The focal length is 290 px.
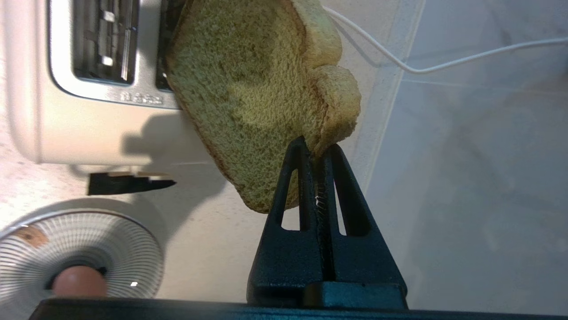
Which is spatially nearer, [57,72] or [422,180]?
[57,72]

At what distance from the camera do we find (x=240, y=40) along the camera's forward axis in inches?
5.69

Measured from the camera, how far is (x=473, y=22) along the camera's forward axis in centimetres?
44.8

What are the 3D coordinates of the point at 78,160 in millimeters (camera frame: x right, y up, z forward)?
(-125, 0, 172)

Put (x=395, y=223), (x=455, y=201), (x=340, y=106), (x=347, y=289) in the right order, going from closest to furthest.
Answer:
1. (x=347, y=289)
2. (x=340, y=106)
3. (x=455, y=201)
4. (x=395, y=223)

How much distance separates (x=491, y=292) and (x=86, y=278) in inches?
20.47

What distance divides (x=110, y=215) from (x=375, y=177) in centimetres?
44.4

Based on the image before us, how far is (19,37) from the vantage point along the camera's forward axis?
141mm

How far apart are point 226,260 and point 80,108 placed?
1.203ft

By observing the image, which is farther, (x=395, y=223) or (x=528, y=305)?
(x=395, y=223)

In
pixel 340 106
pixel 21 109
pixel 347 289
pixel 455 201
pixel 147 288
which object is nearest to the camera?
pixel 347 289

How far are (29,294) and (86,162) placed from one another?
25.0cm

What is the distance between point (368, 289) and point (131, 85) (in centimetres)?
17.3

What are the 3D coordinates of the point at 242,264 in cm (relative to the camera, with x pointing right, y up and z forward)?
(-7.3, -17.7, 49.4)

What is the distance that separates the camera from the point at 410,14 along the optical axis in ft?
1.693

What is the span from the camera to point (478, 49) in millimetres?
440

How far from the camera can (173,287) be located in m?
0.426

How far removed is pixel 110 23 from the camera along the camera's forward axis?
0.158 m

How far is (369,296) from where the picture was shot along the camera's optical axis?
0.066 m

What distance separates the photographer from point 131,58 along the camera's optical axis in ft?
0.557

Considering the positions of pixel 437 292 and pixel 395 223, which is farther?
pixel 395 223

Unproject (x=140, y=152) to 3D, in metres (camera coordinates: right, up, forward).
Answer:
(-0.094, 0.006, 0.187)

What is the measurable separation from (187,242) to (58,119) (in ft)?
0.967
